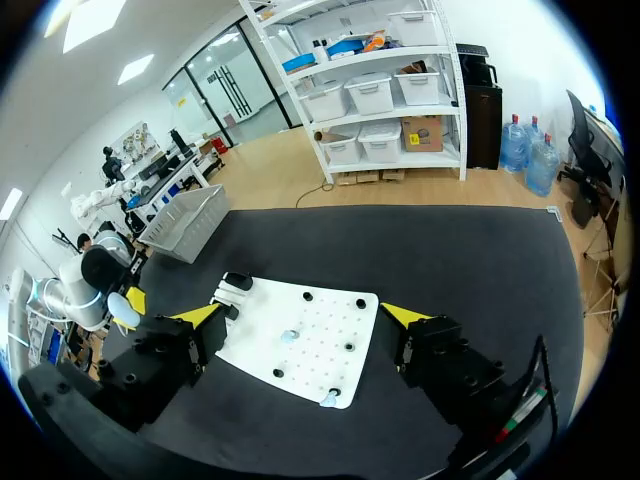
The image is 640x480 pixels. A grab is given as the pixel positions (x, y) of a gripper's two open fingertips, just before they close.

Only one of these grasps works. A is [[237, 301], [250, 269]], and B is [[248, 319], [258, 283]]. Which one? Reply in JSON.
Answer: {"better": "A", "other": "finger_hits_object"}

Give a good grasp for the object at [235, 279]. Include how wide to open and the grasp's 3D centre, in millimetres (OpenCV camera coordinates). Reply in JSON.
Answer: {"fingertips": [[237, 296], [246, 272]], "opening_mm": 50, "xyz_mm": [-118, 91, 361]}

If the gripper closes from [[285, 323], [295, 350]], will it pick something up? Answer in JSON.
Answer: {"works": true}

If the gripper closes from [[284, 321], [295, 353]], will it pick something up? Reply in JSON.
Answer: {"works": true}

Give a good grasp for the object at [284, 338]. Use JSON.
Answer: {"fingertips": [[285, 327], [293, 346]]}

